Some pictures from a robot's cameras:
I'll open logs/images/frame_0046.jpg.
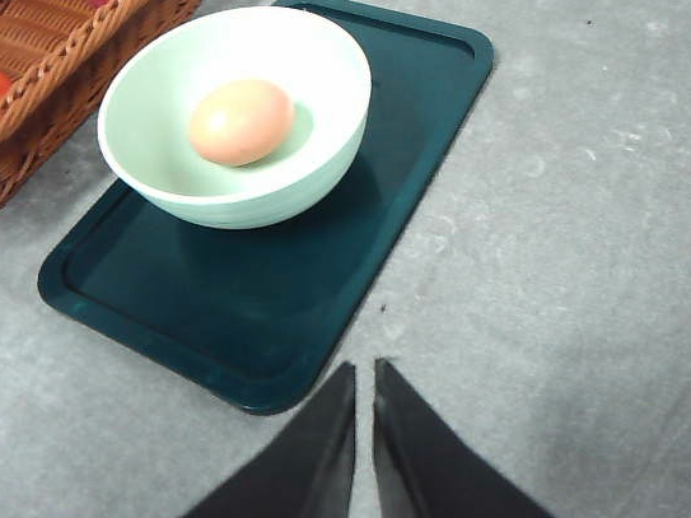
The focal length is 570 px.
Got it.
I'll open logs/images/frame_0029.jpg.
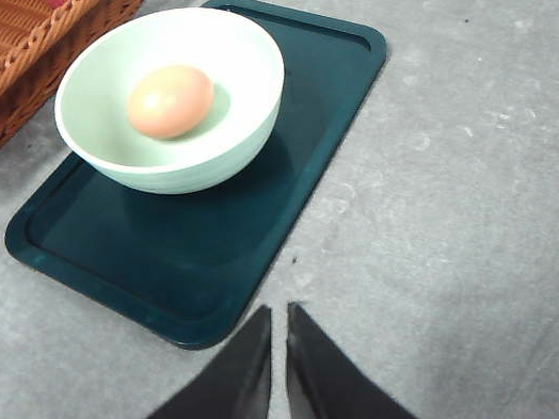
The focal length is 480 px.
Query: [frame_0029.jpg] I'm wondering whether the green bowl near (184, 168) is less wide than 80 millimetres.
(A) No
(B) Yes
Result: A
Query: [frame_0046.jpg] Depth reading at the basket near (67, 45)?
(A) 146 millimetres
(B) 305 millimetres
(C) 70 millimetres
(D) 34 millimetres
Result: B
